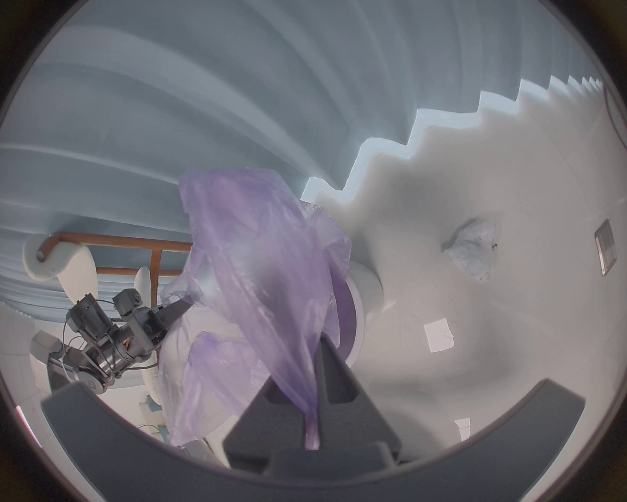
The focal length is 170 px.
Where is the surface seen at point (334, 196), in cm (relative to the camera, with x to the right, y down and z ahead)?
(7.1, -17.9, 52.9)

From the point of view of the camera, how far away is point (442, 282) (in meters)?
0.322

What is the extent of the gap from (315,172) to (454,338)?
509 mm

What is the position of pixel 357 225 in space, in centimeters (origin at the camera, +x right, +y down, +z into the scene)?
(12.9, -7.7, 47.1)

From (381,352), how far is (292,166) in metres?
0.565

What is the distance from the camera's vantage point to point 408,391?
311 millimetres

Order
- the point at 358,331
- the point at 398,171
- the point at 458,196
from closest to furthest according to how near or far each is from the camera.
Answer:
the point at 358,331, the point at 458,196, the point at 398,171

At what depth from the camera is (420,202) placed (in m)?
0.370

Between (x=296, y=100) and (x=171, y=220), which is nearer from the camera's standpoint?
(x=296, y=100)

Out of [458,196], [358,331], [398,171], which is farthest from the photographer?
[398,171]

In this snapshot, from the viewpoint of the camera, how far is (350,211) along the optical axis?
48.9 centimetres

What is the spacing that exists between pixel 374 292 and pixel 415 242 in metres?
0.159

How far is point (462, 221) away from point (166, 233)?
76.7 cm

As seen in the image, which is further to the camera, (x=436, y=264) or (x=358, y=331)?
(x=436, y=264)

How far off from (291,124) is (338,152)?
0.169 meters

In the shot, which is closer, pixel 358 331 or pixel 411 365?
pixel 358 331

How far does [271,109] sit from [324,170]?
0.188 metres

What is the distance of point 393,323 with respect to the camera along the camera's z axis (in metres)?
0.379

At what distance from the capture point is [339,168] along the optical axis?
416 mm

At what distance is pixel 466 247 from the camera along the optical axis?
26.5 cm

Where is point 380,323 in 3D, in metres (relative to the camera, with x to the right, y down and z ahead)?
(0.176, 0.184, 0.400)

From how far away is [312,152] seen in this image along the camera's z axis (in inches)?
12.62

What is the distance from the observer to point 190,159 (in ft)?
0.912
